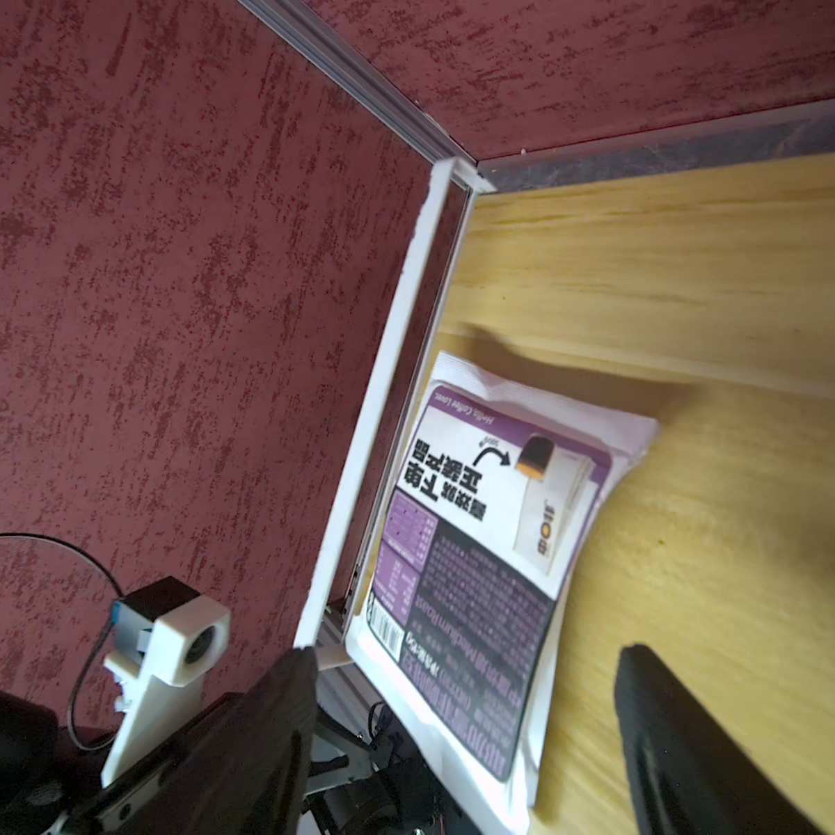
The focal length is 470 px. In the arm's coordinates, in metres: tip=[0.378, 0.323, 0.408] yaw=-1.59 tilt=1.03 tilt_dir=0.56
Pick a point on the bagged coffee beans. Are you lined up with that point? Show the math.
Bagged coffee beans: at (486, 550)
Going straight down, the gripper lands at: (596, 651)
Gap right in the image ≈ -0.028 m
Gap up in the image ≈ 0.026 m
Image right, in the arm's axes = (cos(yaw), sin(yaw)) = (cos(-1.59), sin(-1.59)) = (-0.019, -1.000)
Image up, in the arm's axes = (-sin(yaw), cos(yaw)) = (1.000, -0.019)
Move = gap right × image right + gap up × image up = -0.028 × (-0.019, -1.000) + 0.026 × (1.000, -0.019) = (0.027, 0.028) m
Target = tip + move = (0.378, 0.323) + (0.027, 0.028) = (0.405, 0.351) m
Distance to move = √(0.027² + 0.028²) = 0.039 m
Lined up (within 0.02 m)? 0.039 ≥ 0.02, so no
